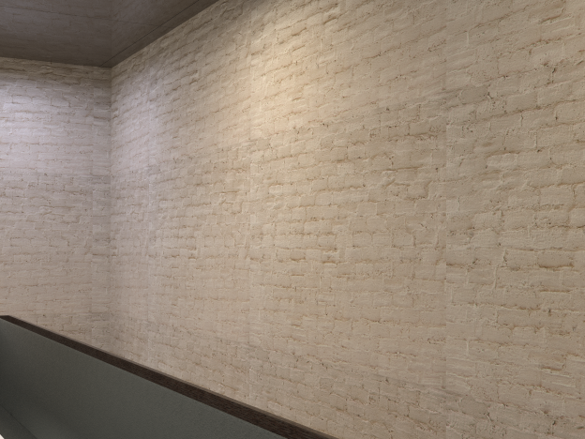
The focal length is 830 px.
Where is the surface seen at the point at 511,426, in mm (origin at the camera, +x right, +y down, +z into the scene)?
(1166, 1108, 4544)

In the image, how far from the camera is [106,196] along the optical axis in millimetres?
10669

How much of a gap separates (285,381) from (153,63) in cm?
440

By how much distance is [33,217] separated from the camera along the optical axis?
33.4ft

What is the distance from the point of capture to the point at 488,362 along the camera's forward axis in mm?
4699

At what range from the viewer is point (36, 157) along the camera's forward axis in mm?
10227

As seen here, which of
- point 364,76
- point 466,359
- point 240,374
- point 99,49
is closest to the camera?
point 466,359

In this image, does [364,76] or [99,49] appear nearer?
[364,76]

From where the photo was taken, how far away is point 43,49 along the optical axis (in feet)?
31.7

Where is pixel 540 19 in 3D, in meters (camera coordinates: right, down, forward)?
(1.28, -1.03, 4.44)

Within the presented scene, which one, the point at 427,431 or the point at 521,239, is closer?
the point at 521,239

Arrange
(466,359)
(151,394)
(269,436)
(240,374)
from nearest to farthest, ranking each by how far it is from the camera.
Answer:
(269,436) → (151,394) → (466,359) → (240,374)

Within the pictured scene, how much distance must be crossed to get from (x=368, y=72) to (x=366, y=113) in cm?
27

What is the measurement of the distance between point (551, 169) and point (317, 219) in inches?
88.5

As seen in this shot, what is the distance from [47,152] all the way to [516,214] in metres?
7.21

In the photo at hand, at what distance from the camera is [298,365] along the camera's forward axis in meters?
6.47

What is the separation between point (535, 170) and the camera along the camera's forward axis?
4.44m

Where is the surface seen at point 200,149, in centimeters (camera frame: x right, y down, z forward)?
(-92, -69, 820)

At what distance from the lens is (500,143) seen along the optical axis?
184 inches

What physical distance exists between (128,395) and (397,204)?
2660 mm

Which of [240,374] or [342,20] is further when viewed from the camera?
[240,374]

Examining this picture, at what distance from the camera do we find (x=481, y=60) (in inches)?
189

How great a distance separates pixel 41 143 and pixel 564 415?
777cm
